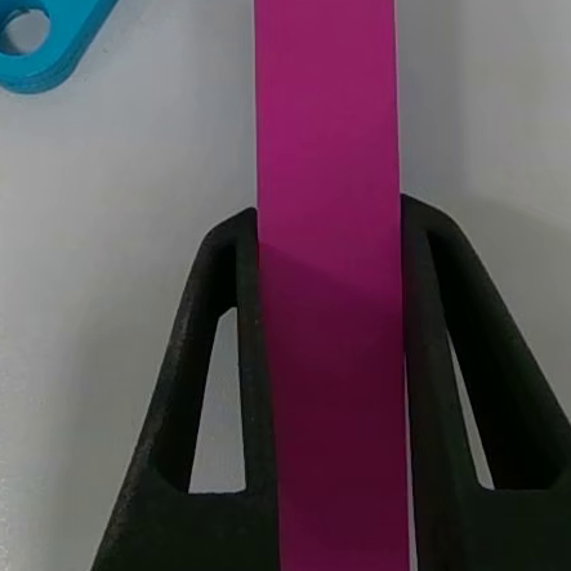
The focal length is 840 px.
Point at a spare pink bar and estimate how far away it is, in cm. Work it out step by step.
Location: (324, 77)
Endpoints: (257, 261), (400, 255)
Apparent size = sqrt((400 - 257)^2 + (261 - 255)^2) = 143 px
Real size: about 2.0 cm
Distance from the camera = focal length * real size / apparent size = 840 * 2.0 / 143 = 11.7 cm
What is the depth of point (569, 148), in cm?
12.9
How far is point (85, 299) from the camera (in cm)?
13.1
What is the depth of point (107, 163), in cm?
13.3
